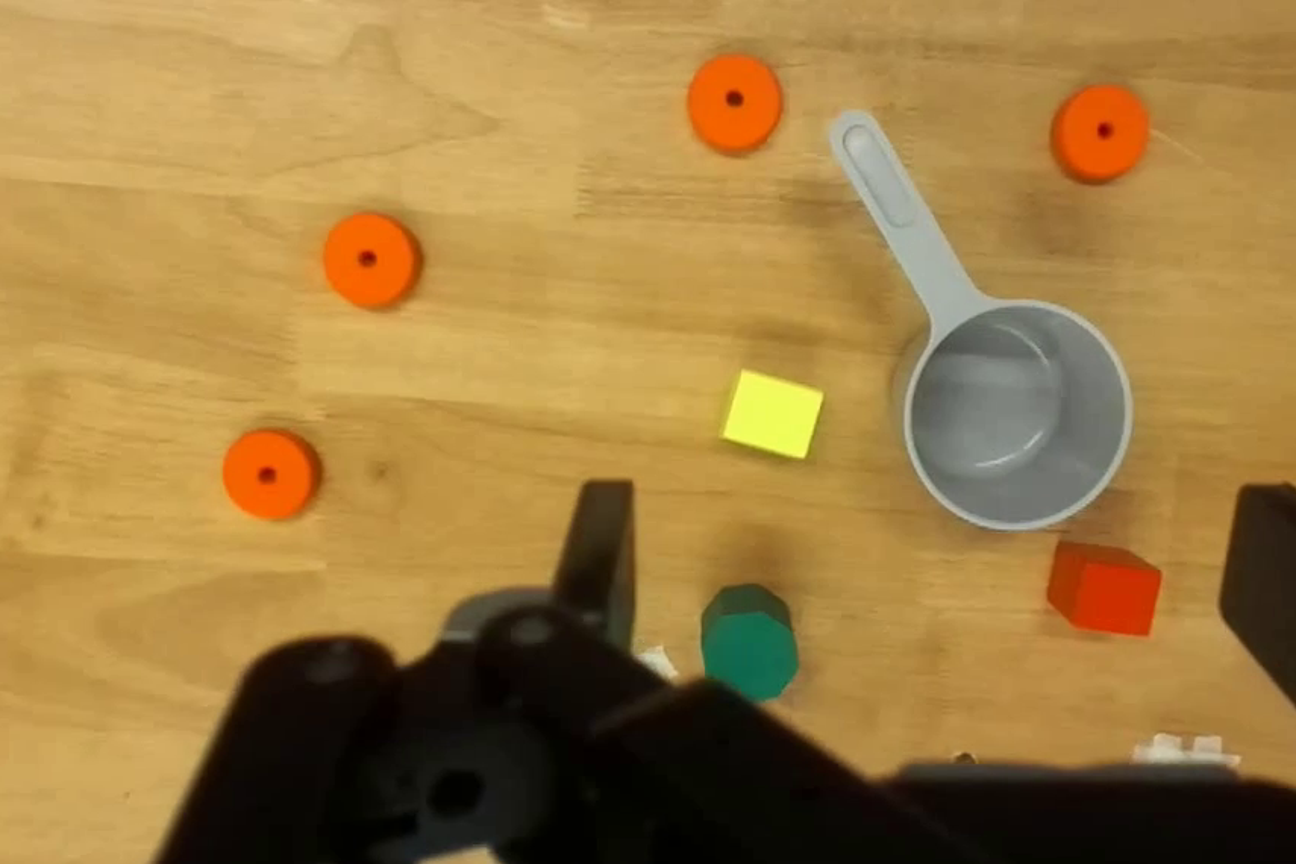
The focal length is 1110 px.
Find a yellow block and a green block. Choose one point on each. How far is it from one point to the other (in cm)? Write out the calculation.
Yellow block: pixel (773, 405), depth ~ 43.6 cm
Green block: pixel (748, 617), depth ~ 43.7 cm
Offset across the image ~ 8.4 cm
Depth offset = 43.7 - 43.6 = 0.1 cm
Straight-line distance = sqrt(offset across the image**2 + depth offset**2) = sqrt(8.4**2 + 0.1**2) = 8.4 cm
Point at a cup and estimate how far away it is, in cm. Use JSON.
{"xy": [1010, 385], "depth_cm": 46.5}
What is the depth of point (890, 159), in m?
0.398
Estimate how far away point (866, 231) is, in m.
0.457
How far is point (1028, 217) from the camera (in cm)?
45.9
